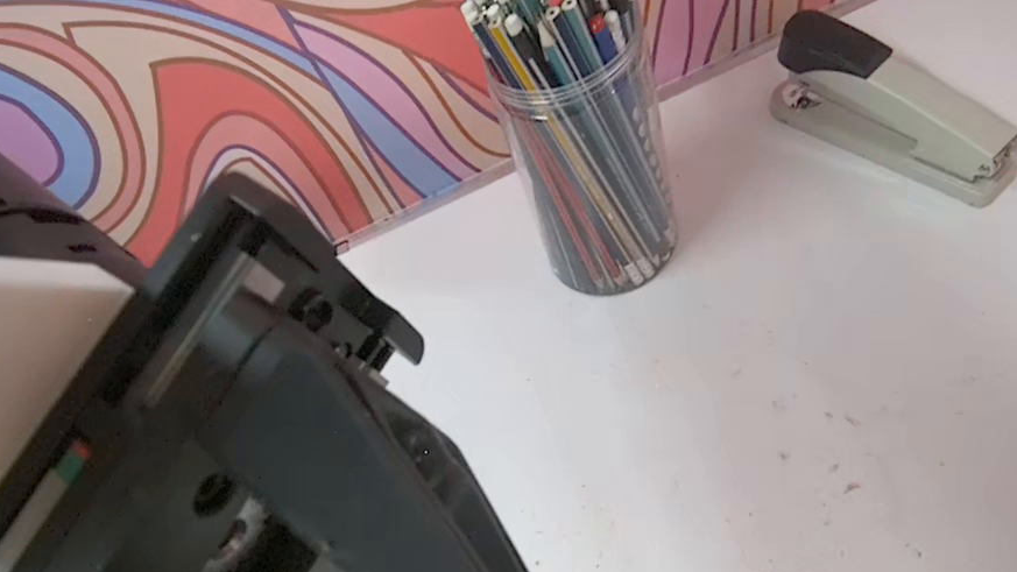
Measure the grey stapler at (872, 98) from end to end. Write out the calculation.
True size ≈ 14.4 cm
Opposite edges: (780, 57), (1014, 161)
Size in the image = sqrt((1014 - 780)^2 + (161 - 57)^2) = 256 px
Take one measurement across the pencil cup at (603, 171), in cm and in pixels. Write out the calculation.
True size ≈ 7.7 cm
Opposite edges: (527, 190), (661, 157)
Size in the image = sqrt((661 - 527)^2 + (190 - 157)^2) = 138 px
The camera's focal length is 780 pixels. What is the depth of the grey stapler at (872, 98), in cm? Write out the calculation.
Distance from the camera = focal length * true size / size in the image = 780 * 14.4 / 256 = 43.9 cm
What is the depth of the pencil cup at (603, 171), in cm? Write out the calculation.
Distance from the camera = focal length * true size / size in the image = 780 * 7.7 / 138 = 43.5 cm
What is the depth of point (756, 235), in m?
0.481
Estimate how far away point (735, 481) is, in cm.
40.3
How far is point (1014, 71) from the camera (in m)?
0.480
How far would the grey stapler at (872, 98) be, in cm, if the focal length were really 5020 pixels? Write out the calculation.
Distance from the camera = focal length * true size / size in the image = 5020 * 14.4 / 256 = 282.4 cm
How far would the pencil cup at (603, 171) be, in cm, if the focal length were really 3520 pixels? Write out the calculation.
Distance from the camera = focal length * true size / size in the image = 3520 * 7.7 / 138 = 196.4 cm
